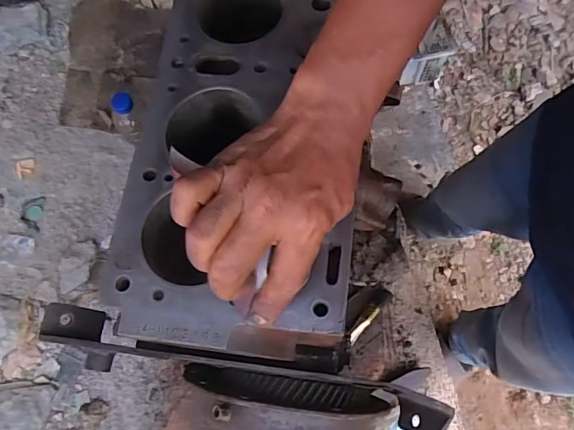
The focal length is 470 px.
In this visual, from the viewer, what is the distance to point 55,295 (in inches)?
34.35

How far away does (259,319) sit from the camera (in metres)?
0.314

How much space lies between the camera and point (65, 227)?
36.02 inches

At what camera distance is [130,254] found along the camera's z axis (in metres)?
0.347

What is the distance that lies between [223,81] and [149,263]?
16.1 centimetres

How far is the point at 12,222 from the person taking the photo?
0.908 metres

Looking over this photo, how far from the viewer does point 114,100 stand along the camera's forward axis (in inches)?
28.17

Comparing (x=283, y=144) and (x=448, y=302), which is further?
(x=448, y=302)

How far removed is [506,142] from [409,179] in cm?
68.7

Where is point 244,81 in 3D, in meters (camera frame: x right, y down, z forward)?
(-0.035, -0.111, 0.388)

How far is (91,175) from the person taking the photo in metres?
0.926

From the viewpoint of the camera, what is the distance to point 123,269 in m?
0.344

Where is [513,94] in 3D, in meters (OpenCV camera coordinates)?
(0.799, -0.426, 1.645)

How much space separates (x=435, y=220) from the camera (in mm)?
1172

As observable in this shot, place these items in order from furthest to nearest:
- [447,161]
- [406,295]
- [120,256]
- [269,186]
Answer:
[447,161]
[406,295]
[120,256]
[269,186]

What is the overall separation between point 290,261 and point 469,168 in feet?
2.100

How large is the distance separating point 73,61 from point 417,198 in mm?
904

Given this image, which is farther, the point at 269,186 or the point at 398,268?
the point at 398,268

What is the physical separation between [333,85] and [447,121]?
1.417 m

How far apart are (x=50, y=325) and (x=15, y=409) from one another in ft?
1.128

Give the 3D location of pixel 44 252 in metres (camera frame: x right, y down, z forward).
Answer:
(-0.467, 0.072, 0.900)

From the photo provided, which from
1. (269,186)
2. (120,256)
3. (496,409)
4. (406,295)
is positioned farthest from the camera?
(496,409)
